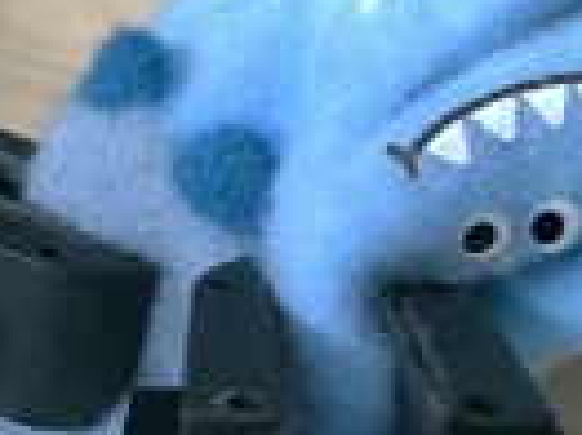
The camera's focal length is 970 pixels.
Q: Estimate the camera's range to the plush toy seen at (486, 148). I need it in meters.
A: 0.085 m
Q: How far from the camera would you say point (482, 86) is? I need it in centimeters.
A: 8.5 cm
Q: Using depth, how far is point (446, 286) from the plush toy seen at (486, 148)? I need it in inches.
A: 0.6 in
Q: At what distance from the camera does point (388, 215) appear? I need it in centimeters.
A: 8.9 cm
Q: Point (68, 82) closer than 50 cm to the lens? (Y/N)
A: Y
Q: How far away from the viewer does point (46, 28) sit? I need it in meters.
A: 0.275 m
